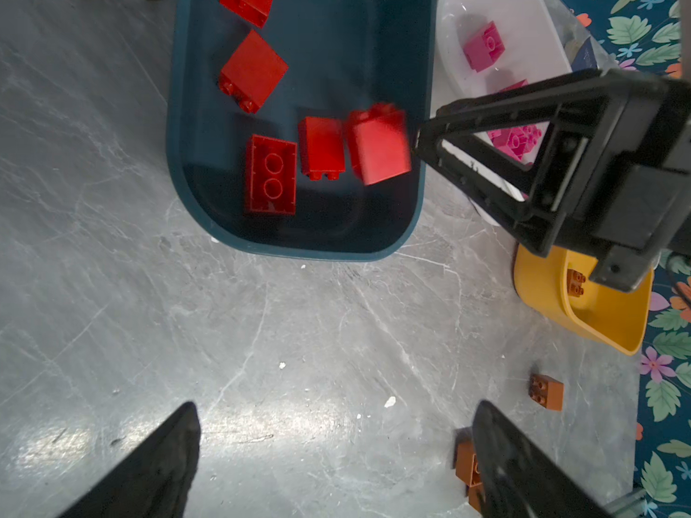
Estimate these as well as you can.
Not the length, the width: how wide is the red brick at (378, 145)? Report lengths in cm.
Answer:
3.9 cm
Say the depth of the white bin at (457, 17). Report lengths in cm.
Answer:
33.0 cm
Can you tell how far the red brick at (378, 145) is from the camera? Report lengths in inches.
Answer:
8.0 in
